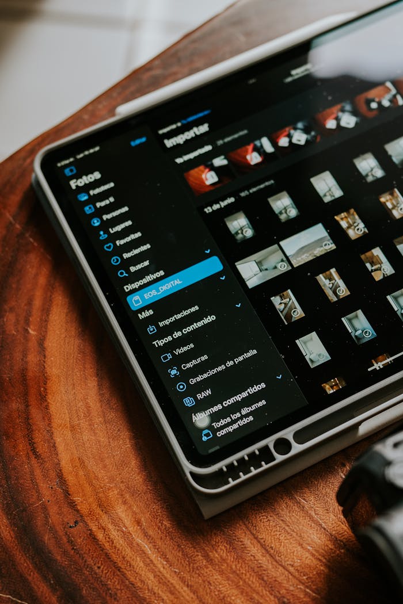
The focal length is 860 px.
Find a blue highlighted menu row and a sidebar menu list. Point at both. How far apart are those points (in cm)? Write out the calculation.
Blue highlighted menu row: pixel (174, 282), depth ~ 45.6 cm
Sidebar menu list: pixel (182, 298), depth ~ 45.4 cm
Difference in the image plane ~ 0.9 cm
Depth difference = 45.6 - 45.4 = 0.2 cm
Straight-line distance = sqrt(difference in the image plane**2 + depth difference**2) = sqrt(0.9**2 + 0.2**2) = 0.9 cm
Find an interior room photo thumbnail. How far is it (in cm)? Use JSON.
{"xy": [263, 266], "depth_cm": 45.6}
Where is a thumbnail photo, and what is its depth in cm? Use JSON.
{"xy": [307, 244], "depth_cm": 45.9}
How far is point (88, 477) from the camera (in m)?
0.443
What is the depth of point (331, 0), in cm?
53.4
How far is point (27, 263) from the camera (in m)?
0.482
